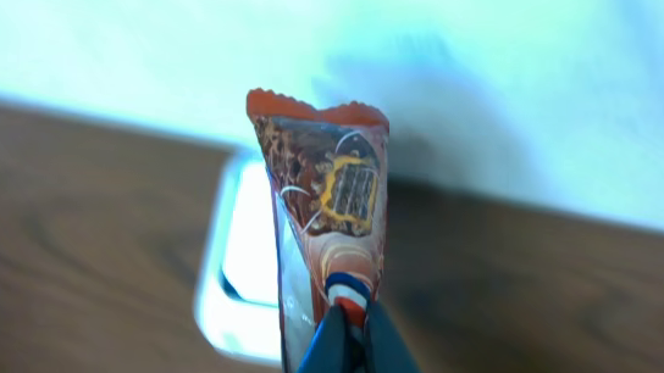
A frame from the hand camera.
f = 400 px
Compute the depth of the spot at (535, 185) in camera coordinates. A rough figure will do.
About 12 inches
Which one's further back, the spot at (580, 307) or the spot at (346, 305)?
The spot at (580, 307)
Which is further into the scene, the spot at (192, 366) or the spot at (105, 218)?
The spot at (105, 218)
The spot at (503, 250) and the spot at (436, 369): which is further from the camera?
The spot at (503, 250)
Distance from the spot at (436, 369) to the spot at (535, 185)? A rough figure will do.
About 6 inches
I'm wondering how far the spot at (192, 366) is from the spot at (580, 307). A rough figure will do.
About 12 inches
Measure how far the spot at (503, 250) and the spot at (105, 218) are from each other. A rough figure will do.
About 13 inches
